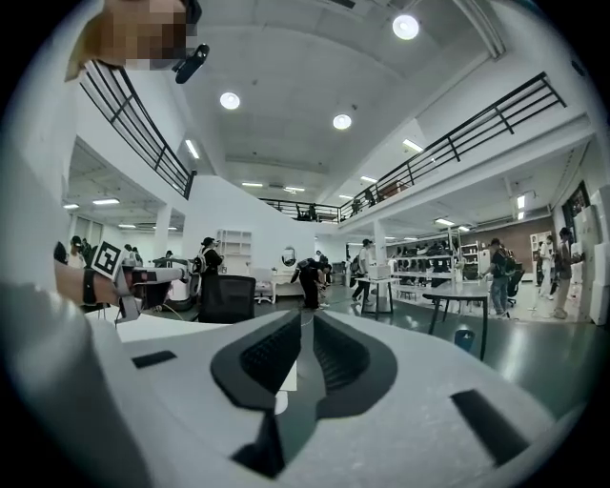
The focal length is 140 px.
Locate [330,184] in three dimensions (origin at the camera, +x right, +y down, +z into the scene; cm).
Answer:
(126.1, -295.3, 735.0)

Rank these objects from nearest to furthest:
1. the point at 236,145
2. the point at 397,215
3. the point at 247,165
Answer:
the point at 397,215 → the point at 236,145 → the point at 247,165

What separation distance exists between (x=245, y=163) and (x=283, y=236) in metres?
4.983

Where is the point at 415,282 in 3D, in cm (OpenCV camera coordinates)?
(314.9, 125.8, 349.7)

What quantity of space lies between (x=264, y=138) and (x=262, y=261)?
4932mm

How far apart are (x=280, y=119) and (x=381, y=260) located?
19.059 ft

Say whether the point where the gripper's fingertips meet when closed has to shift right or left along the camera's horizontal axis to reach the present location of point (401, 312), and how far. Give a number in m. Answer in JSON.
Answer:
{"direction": "right", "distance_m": 2.164}

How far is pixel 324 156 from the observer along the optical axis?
6100 mm

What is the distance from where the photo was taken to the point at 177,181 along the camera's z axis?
333.0 cm

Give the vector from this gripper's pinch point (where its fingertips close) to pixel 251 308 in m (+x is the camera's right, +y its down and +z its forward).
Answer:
(-0.470, 0.539, 1.009)

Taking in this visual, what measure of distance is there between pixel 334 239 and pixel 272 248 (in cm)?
370.0

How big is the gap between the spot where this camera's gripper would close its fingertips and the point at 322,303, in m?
3.869

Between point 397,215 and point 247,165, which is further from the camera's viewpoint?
point 247,165

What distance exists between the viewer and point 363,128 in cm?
423.5

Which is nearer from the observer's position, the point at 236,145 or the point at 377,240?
the point at 377,240

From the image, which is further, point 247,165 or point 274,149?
point 247,165

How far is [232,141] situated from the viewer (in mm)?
5044

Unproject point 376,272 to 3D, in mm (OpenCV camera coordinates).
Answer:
(1354, 632, 2567)

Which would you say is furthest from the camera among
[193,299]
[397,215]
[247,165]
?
[247,165]

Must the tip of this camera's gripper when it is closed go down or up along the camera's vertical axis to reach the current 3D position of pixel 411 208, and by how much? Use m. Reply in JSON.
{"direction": "up", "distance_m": 0.817}

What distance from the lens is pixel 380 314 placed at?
269.8 cm

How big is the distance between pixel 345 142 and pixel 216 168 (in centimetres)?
582.0

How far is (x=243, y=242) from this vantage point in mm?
3797

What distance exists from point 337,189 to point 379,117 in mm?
3816

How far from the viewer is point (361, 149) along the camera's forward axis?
4713mm

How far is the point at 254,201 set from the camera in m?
4.141

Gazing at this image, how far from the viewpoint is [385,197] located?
13.849 feet
